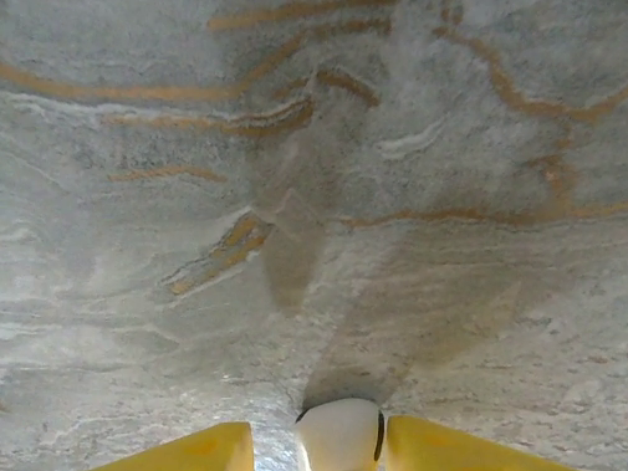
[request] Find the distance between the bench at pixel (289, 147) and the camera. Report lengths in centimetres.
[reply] 6.8 centimetres.
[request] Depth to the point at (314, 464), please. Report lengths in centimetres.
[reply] 9.1 centimetres.
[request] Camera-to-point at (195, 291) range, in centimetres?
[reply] 8.5 centimetres.
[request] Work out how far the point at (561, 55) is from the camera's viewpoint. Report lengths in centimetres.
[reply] 5.8 centimetres.
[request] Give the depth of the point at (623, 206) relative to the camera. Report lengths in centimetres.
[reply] 6.7 centimetres.
